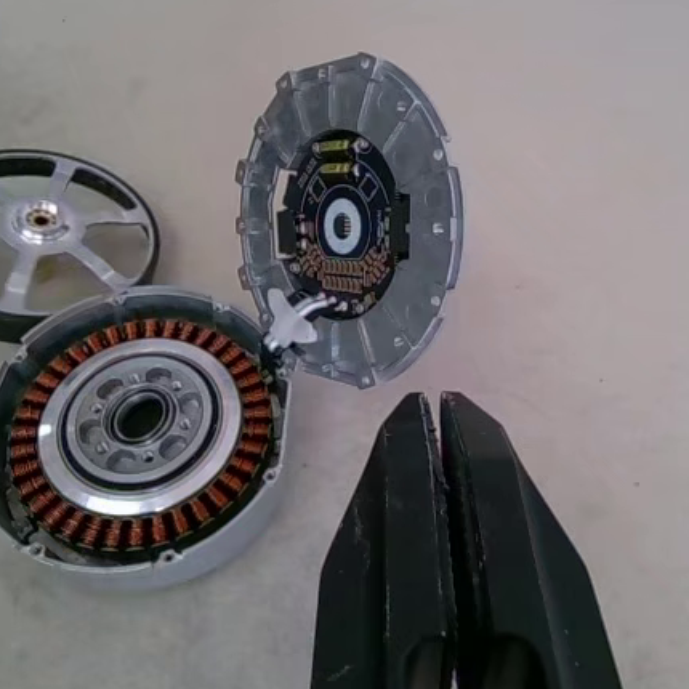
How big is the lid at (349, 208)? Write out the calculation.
Physical span ≈ 8.8 cm
Edge pixels: (345, 58), (355, 384)
Span in pixels = sqrt((355 - 345)^2 + (384 - 58)^2) = 326 px
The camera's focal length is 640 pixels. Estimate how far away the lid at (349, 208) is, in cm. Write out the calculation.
Depth = focal length * physical span / span in pixels = 640 * 8.8 / 326 = 17.3 cm
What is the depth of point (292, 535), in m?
0.198
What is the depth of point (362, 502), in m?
0.077
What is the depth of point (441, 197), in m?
0.152
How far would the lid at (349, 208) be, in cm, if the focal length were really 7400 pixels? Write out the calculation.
Depth = focal length * physical span / span in pixels = 7400 * 8.8 / 326 = 199.8 cm
